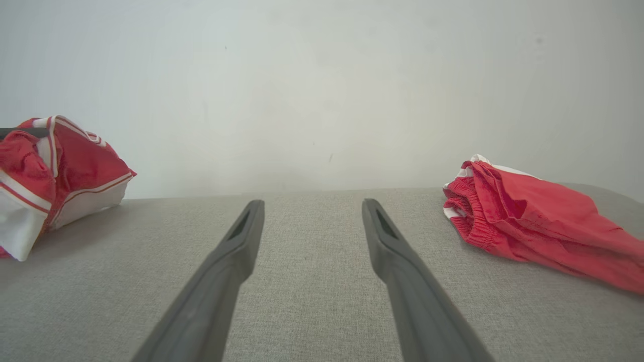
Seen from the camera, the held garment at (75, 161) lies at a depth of 33.0 cm.
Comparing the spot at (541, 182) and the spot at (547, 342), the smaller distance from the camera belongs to the spot at (547, 342).
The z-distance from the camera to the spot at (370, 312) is 19.1 cm.
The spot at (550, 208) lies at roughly 22.9 cm from the camera.
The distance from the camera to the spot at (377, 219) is 9.6 cm.
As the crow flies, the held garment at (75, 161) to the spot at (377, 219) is 43.6 cm.
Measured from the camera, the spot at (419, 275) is 7.2 cm away.
